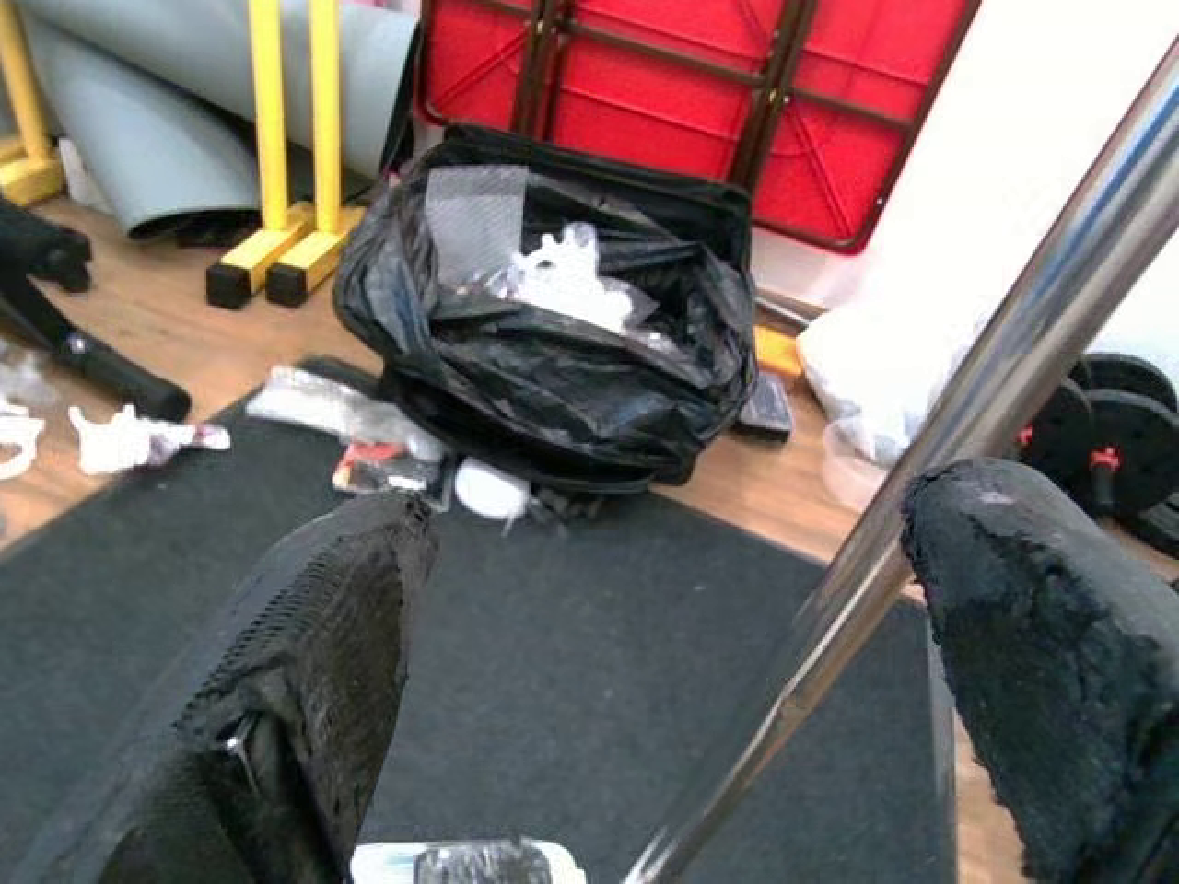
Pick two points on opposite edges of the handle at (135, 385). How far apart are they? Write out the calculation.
True span ≈ 17.1 cm
Opposite edges: (65, 344), (185, 415)
Apparent span = √((185 − 65)² + (415 − 344)²) = 139 px
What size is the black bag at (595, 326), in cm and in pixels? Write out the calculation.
True span ≈ 47.7 cm
Opposite edges: (341, 267), (754, 363)
Apparent span = √((754 − 341)² + (363 − 267)²) = 424 px
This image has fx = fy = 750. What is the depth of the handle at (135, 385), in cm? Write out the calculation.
Depth = focal length × true span ÷ apparent span = 750 × 17.1 ÷ 139 = 92.3 cm
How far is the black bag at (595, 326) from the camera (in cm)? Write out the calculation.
Depth = focal length × true span ÷ apparent span = 750 × 47.7 ÷ 424 = 84.4 cm
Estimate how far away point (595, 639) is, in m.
0.771
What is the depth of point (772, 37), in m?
1.118
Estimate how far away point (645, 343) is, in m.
0.833
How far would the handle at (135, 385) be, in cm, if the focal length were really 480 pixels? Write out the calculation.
Depth = focal length × true span ÷ apparent span = 480 × 17.1 ÷ 139 = 59.1 cm
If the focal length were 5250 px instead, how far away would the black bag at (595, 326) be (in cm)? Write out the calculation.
Depth = focal length × true span ÷ apparent span = 5250 × 47.7 ÷ 424 = 590.6 cm
